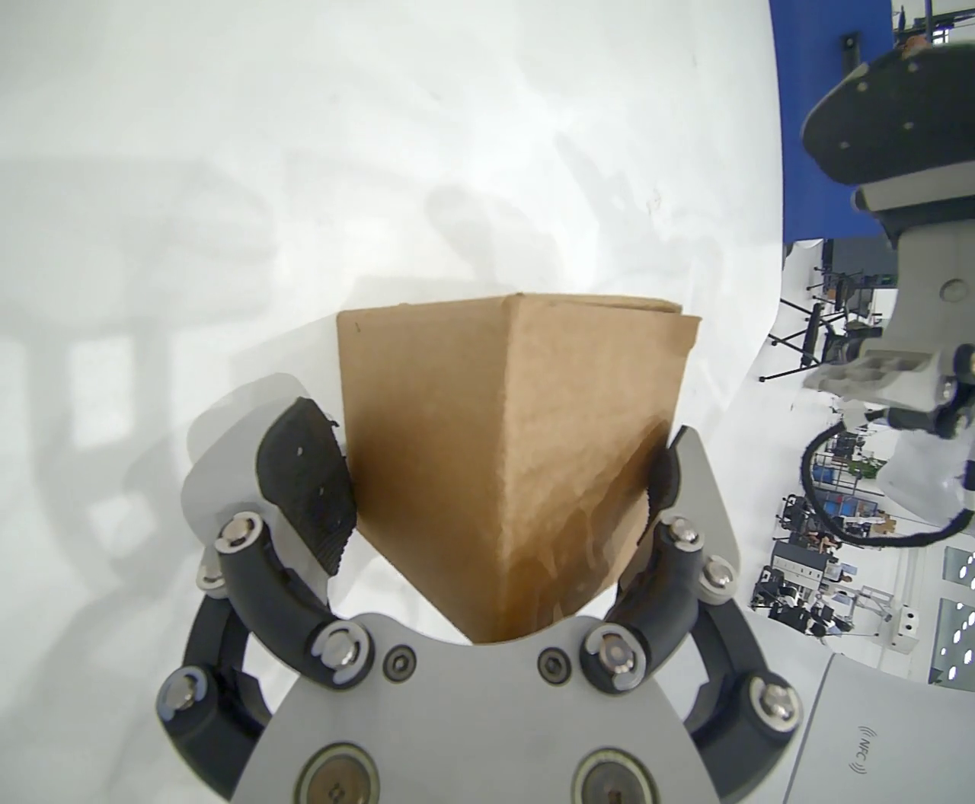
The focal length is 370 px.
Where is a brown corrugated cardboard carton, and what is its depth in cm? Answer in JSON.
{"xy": [506, 428], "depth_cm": 6.7}
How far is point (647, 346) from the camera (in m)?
0.093
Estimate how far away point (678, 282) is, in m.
0.292
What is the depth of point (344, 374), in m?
0.120
